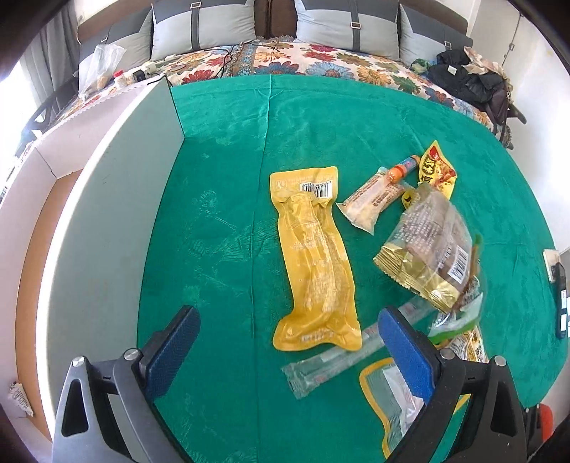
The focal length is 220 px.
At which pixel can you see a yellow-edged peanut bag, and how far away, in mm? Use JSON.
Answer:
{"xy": [392, 402], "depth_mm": 119}

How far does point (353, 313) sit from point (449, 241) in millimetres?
94

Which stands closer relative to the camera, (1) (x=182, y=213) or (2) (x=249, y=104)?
(1) (x=182, y=213)

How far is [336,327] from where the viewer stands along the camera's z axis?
144 mm

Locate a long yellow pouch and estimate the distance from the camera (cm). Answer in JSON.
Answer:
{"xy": [315, 264], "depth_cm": 16.4}

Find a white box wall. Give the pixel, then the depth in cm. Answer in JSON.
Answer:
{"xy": [107, 214], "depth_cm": 12.0}

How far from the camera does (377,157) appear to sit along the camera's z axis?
24.8 centimetres

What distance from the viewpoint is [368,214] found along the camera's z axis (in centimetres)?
18.7

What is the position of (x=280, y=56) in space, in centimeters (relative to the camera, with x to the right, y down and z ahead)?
(-2.5, -68.7, 58.0)

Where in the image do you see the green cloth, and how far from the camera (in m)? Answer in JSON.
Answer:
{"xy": [221, 178], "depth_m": 0.221}

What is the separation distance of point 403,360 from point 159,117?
28.1 cm

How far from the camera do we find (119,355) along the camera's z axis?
11.8 cm

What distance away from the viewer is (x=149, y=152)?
171 mm

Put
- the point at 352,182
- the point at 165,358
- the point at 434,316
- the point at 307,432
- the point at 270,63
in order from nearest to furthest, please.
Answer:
the point at 165,358 < the point at 307,432 < the point at 434,316 < the point at 352,182 < the point at 270,63

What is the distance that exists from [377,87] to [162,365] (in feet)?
1.800

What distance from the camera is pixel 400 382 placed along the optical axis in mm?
124

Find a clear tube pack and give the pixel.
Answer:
(335, 360)

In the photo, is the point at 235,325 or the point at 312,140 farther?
the point at 312,140

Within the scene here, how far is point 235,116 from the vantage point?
274mm

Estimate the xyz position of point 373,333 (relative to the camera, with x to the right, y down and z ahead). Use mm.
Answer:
(68, 69, 154)

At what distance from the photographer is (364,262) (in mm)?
187

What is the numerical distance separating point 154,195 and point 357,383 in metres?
0.253
